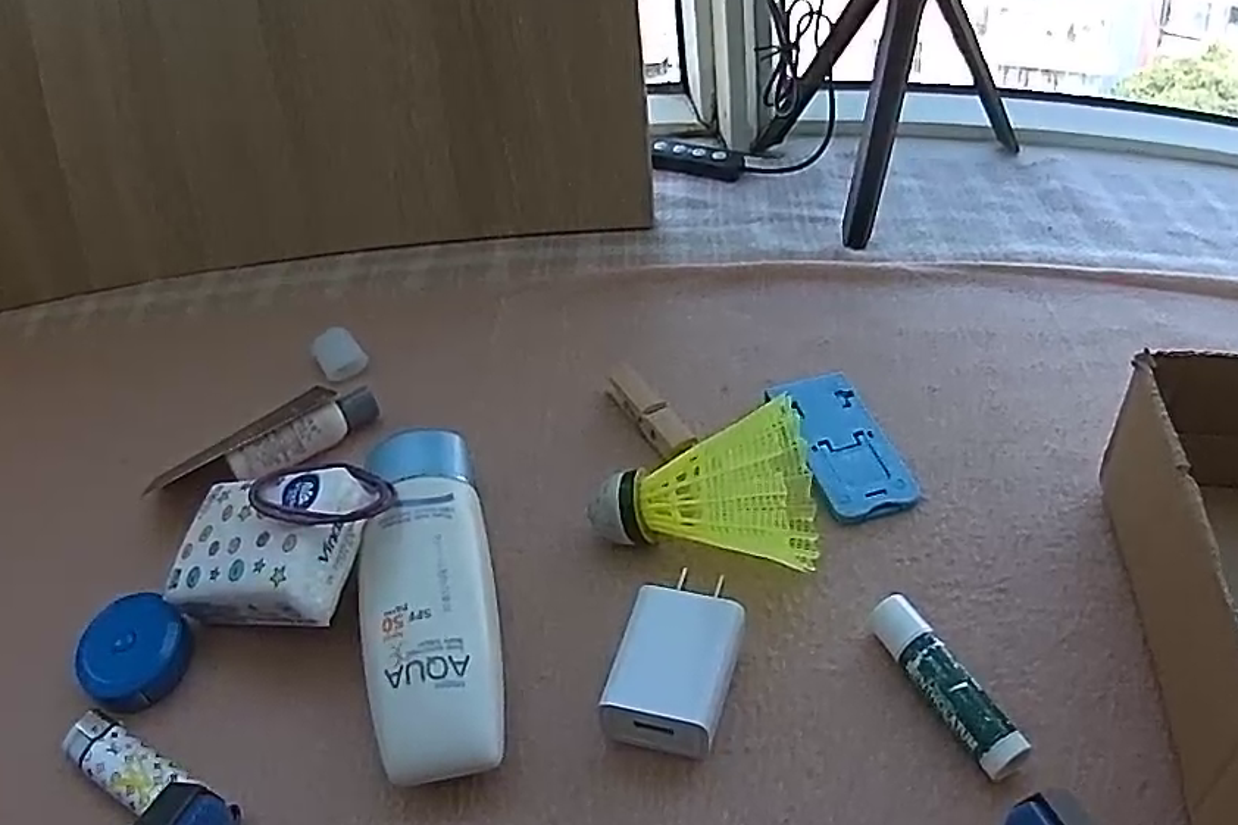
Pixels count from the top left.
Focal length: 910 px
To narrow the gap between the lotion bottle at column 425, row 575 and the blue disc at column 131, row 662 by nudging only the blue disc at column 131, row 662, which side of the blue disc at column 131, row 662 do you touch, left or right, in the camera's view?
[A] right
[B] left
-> [B] left
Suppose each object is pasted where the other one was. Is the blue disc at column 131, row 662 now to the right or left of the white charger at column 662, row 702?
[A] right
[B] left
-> [A] right
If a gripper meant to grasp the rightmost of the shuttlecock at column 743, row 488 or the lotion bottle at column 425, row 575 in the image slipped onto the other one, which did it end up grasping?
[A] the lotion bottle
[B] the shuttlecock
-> [A] the lotion bottle
